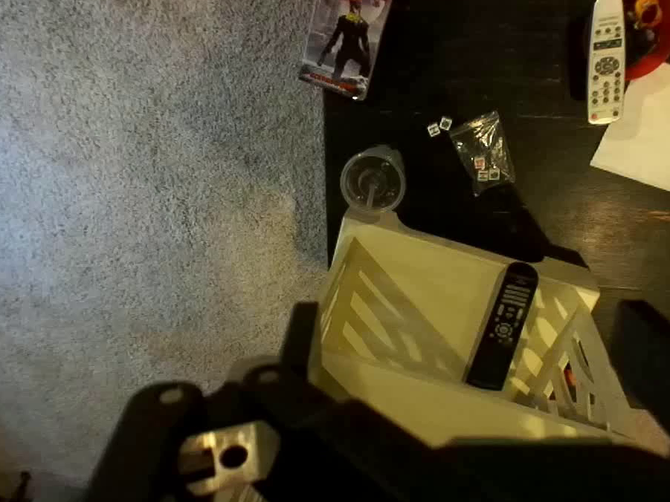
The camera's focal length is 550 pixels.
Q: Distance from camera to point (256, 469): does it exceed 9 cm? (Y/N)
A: Y
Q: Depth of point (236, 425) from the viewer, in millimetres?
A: 113 mm
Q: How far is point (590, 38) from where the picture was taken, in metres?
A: 0.707 m
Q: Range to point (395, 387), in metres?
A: 0.584 m
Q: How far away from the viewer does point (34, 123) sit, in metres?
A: 1.484 m
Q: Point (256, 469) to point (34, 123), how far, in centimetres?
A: 161.4 cm
